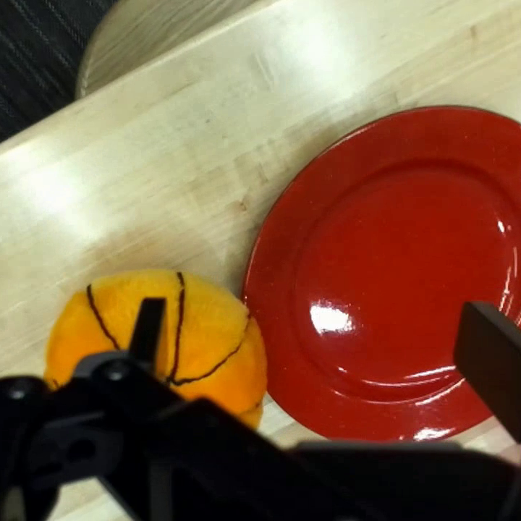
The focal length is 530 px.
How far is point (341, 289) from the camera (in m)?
0.392
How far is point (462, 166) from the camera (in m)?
0.373
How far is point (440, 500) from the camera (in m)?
0.083
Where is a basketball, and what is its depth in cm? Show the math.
Pixel: (217, 325)
Endpoints: (58, 316), (266, 360)
Span in the image = sqrt((266 - 58)**2 + (360 - 316)**2) = 213 px
Actual span ~ 12.5 cm
Depth = focal length * actual span / span in the image = 530 * 12.5 / 213 = 31.1 cm
